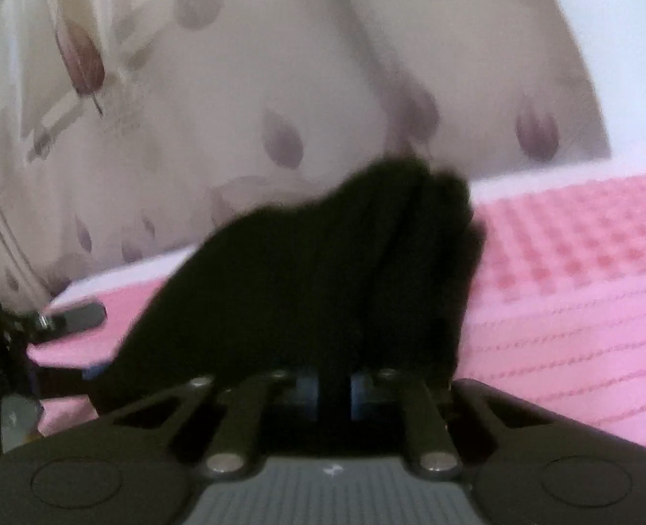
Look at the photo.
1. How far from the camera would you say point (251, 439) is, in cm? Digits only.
6.4
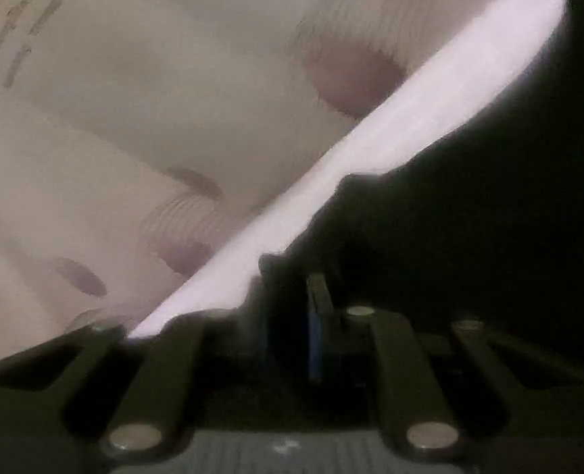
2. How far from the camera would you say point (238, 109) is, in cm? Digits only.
29.8
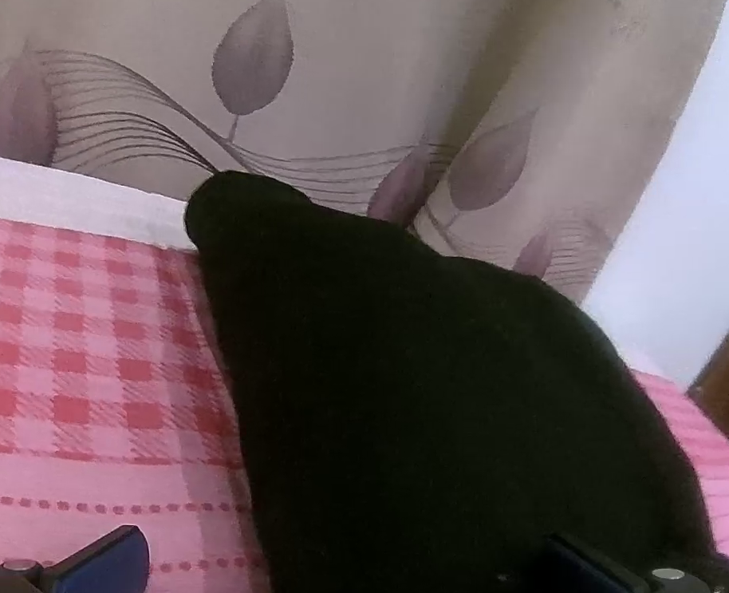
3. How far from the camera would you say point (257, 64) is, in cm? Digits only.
35.3
